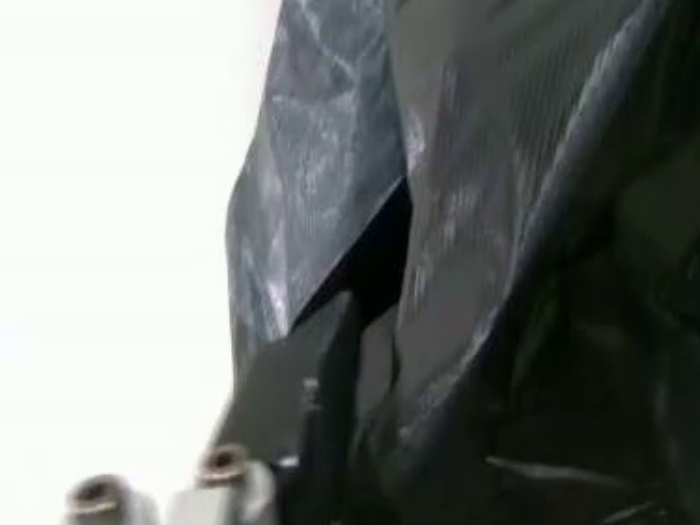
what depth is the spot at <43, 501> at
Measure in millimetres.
around 425 mm

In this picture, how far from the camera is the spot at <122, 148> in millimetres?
around 336 mm

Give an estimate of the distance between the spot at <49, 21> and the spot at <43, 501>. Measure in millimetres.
around 237 mm

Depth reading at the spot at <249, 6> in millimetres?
around 296 mm

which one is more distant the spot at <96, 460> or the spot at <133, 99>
the spot at <96, 460>

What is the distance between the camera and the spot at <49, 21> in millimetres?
around 330 mm

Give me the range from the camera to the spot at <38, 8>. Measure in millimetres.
around 330 mm

